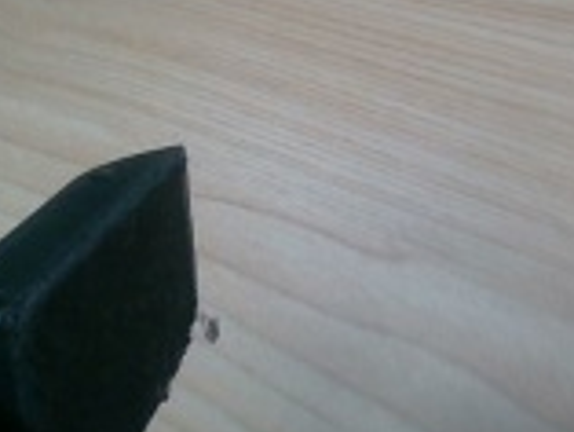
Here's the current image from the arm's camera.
What's the distance from my viewpoint to the point at (x=45, y=243)? 77 mm.
The point at (x=155, y=313) — depth? 88 mm.
i need the depth for the point at (x=499, y=430) 138 mm.
Could you estimate how far the point at (x=550, y=82) is from the camera? 179 mm.
